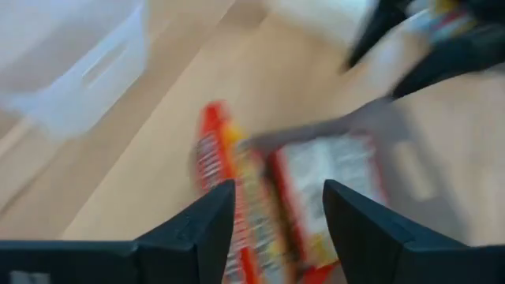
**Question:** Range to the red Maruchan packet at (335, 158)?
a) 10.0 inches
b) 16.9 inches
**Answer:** a

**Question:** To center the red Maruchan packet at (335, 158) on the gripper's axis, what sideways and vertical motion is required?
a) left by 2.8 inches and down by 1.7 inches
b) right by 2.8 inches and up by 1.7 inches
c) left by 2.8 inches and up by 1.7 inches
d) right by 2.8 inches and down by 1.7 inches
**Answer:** d

